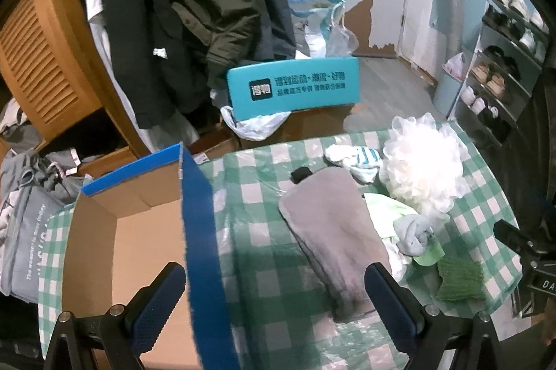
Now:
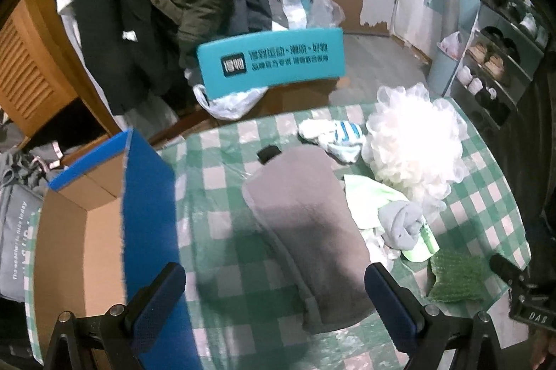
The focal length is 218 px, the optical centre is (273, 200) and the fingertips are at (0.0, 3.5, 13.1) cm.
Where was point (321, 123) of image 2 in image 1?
[344, 148]
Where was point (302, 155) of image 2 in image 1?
[330, 176]
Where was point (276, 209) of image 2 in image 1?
[310, 221]
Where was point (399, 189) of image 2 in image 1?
[411, 205]
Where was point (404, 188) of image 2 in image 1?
[414, 203]
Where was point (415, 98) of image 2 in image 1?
[424, 127]
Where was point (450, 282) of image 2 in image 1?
[455, 283]
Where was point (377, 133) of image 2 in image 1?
[392, 157]
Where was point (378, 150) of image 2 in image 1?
[394, 171]
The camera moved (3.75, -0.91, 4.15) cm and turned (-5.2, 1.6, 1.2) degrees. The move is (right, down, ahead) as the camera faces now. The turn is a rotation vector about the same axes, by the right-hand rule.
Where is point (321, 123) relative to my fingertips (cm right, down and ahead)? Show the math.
Match in image 1: (344, 148)
Lens distortion: too large to triangulate
Estimated depth ~ 28.2 cm
Right of the camera ~ 6.5 cm
Down from the camera ~ -10.7 cm
From the fingertips = (right, down, depth) - fingertips = (6.5, -10.7, 28.2) - (0.0, 3.5, 13.1) = (6.5, -14.2, 15.1) cm
Between the fingers? no
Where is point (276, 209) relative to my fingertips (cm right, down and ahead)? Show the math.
Match in image 1: (310, 221)
Lens distortion: small
With the camera's turn undone = (310, 221) rotated by (5.2, -1.6, -1.2) degrees = (304, 200)
Parallax in x = 304 - 276 = 28 px
Pixels from centre = 304 - 273 = 31 px
Depth = (focal length * move right - pixels from centre * move ahead) / parallax = (218 * 3.75 - 31 * 4.15) / 28 = (817.5 - 128.65) / 28 = 688.85 / 28 = 24.6 cm
Right of the camera = (x - centre x) * depth / focal length = (276 - 273) * 24.6 / 218 = 0.3 cm
Down from the camera = (y - centre y) * depth / focal length = (209 - 200) * 24.6 / 218 = 1.0 cm
From the fingertips = (right, down, depth) - fingertips = (0.3, 1.0, 24.6) - (0.0, 3.5, 13.1) = (0.3, -2.5, 11.5) cm
Between the fingers? no
